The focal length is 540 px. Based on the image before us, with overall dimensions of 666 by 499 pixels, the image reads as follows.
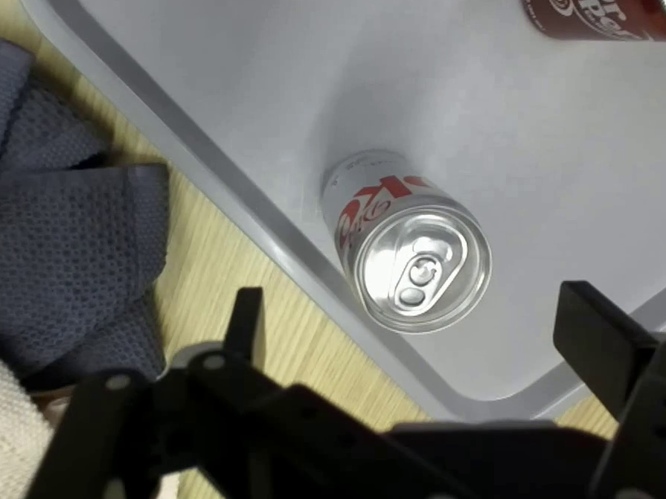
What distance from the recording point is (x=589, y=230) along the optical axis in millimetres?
331

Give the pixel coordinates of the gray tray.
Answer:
(572, 146)

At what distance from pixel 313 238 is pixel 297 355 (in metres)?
0.080

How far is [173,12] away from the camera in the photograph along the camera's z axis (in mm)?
260

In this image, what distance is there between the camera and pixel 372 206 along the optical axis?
0.708ft

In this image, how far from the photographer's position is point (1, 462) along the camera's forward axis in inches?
10.17

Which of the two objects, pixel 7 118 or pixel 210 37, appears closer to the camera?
pixel 7 118

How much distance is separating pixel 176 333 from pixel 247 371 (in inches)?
9.20

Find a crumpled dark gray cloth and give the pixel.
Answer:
[50,244]

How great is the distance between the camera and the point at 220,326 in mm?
328

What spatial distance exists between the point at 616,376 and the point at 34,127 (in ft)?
0.836

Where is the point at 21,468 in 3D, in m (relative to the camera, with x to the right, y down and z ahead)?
(-0.154, 0.109, 0.264)

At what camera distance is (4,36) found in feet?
0.844

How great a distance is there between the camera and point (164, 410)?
106 mm

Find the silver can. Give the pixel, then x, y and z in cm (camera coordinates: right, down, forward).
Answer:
[404,236], at (2.6, -0.5, 20.4)

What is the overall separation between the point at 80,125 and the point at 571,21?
232mm

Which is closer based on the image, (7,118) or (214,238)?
(7,118)

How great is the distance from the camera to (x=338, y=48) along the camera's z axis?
27.6 centimetres

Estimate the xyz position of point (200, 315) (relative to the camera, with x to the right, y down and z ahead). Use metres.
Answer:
(-0.080, 0.040, 0.324)

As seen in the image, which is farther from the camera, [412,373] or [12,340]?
[412,373]
